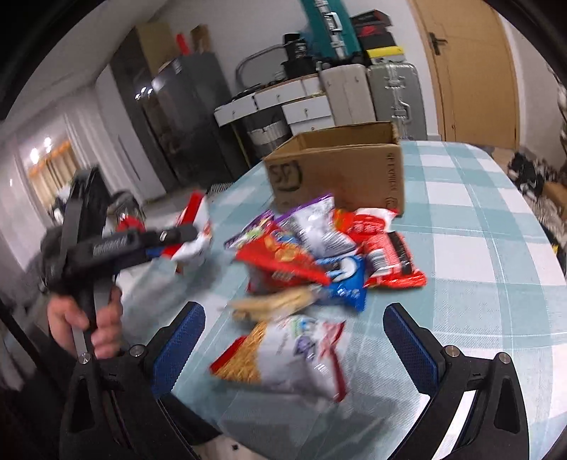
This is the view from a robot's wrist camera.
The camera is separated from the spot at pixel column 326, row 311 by 9 inches.
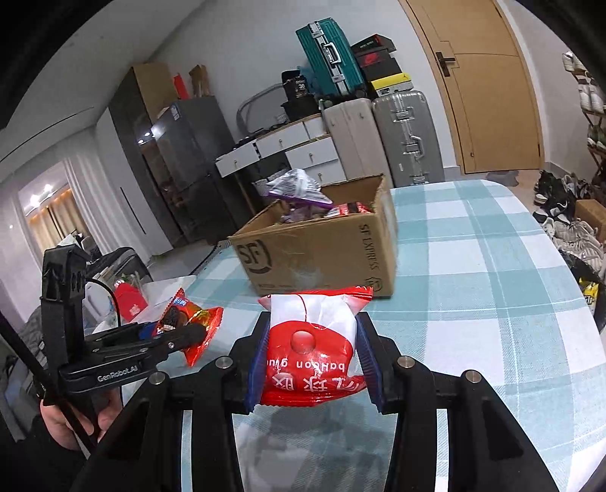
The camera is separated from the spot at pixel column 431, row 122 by 50 inches.
